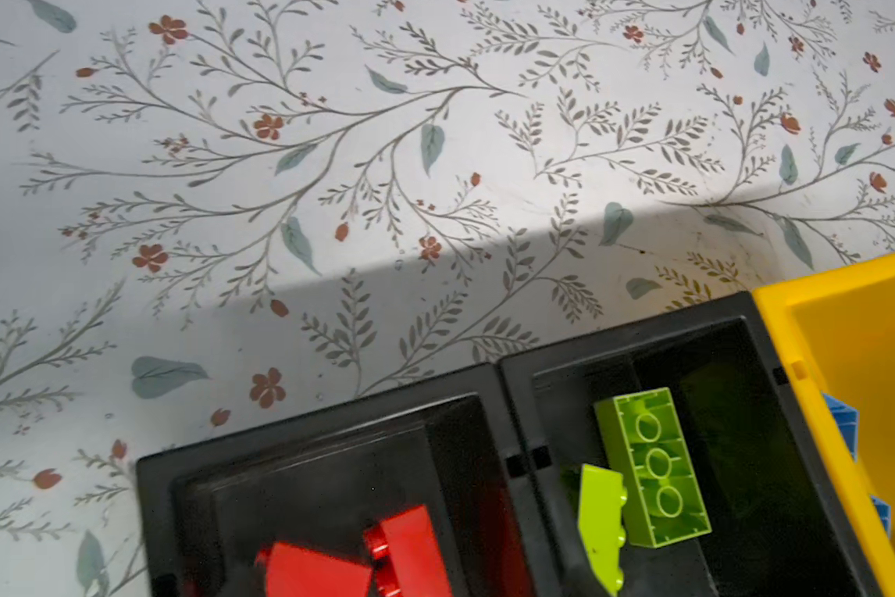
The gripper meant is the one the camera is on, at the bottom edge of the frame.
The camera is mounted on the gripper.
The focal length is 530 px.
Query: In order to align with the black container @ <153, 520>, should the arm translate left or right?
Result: Left, I think.
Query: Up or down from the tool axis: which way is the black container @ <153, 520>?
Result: Go down.
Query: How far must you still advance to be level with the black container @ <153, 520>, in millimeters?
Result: 46 millimeters ahead.
